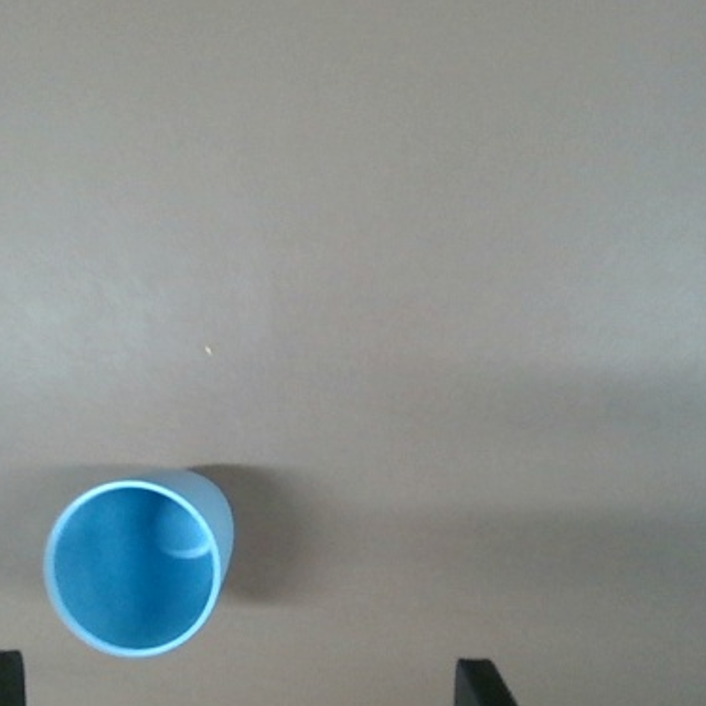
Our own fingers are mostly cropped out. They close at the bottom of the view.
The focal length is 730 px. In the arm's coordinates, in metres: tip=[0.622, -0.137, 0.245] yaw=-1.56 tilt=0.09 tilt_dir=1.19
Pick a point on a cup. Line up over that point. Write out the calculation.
Cup: at (140, 546)
Where the gripper would land: (304, 507)
Gap right in the image ≈ -0.090 m
Gap up in the image ≈ -0.020 m
Image right, in the arm's axes = (cos(yaw), sin(yaw)) = (cos(-1.56), sin(-1.56)) = (0.011, -1.000)
Image up, in the arm's axes = (-sin(yaw), cos(yaw)) = (1.000, 0.011)
Move = gap right · image right + gap up · image up = -0.090 · (0.011, -1.000) + (-0.020) · (1.000, 0.011) = (-0.021, 0.090) m
Goal = tip + move = (0.622, -0.137) + (-0.021, 0.090) = (0.601, -0.047) m
Length of the move = √((-0.021)² + 0.090²) = 0.092 m
Already lined up (within 0.02 m)? 0.092 ≥ 0.02, so no
